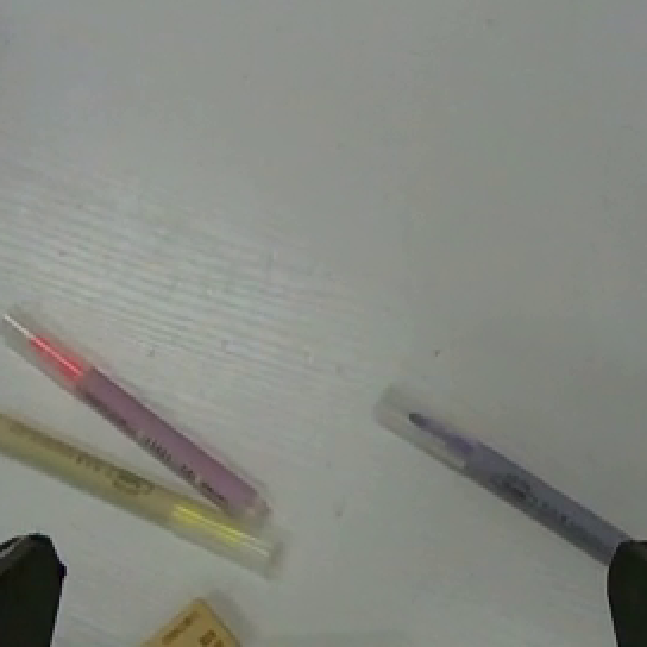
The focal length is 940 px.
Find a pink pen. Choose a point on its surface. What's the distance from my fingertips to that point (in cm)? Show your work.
Where the fingertips would meet: pixel (327, 560), depth ≈ 14.9 cm
Pink pen: pixel (134, 417), depth ≈ 33.1 cm
Forward = object depth - fingertip depth = 33.1 - 14.9 = 18.2 cm
Right of the fingertips ≈ -6.8 cm
Down from the fingertips ≈ -2.5 cm
Distance = sqrt(forward^2 + right^2 + down^2) = sqrt(18.2^2 + (-6.8)^2 + (-2.5)^2) = 19.6 cm
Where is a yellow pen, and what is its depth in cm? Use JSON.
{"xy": [124, 486], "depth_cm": 32.5}
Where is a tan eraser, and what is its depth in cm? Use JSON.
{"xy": [186, 643], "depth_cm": 30.9}
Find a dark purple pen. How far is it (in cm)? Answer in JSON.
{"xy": [503, 486], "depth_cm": 33.0}
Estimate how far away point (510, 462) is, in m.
0.332
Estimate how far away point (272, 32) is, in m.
0.374
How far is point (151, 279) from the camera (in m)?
0.351
